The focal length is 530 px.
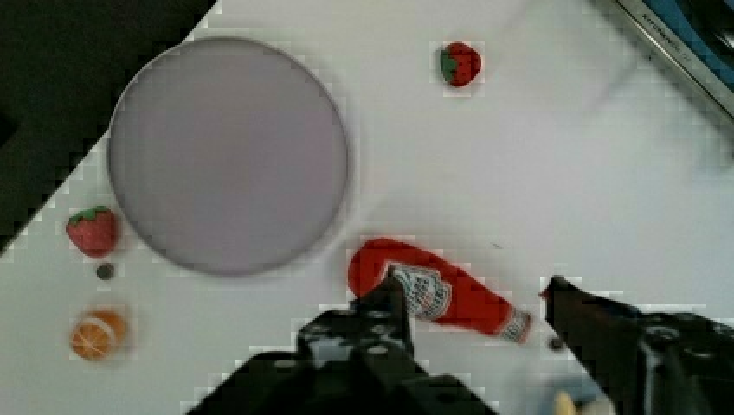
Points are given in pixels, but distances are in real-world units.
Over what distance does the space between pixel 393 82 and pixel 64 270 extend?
15.63 inches

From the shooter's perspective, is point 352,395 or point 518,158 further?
point 518,158

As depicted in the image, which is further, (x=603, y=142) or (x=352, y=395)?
(x=603, y=142)

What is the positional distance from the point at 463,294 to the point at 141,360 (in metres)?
0.34

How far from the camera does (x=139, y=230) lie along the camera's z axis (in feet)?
1.80

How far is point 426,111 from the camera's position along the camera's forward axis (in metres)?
0.57

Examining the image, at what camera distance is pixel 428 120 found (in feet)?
1.88

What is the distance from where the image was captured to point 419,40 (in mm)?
572

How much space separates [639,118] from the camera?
582mm

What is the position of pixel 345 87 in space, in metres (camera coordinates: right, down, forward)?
(-0.032, -0.122, 0.569)

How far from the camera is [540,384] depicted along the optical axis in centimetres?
57.0

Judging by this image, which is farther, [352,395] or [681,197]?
[681,197]

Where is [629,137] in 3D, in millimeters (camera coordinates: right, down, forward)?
(275, -70, 581)

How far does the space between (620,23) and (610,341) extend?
544mm

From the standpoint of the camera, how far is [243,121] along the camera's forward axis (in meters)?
0.55

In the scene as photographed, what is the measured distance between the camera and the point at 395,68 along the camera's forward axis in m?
0.57

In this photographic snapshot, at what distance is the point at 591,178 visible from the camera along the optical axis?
1.899 ft

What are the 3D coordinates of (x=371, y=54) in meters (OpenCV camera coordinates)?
(-0.004, -0.157, 0.570)

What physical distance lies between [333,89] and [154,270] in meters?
0.27

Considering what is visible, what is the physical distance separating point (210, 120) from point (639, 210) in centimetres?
46.4

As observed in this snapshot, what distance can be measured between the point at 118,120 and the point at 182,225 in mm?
124
